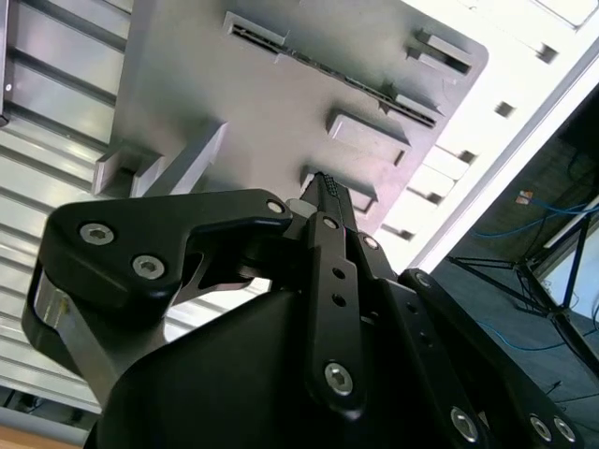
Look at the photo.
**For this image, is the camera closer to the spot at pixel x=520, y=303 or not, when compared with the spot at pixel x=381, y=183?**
No.

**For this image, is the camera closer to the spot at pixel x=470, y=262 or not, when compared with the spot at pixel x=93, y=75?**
No.

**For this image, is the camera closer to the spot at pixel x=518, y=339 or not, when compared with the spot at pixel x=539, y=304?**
No.

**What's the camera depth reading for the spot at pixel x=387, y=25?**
Approximately 0.23 m.

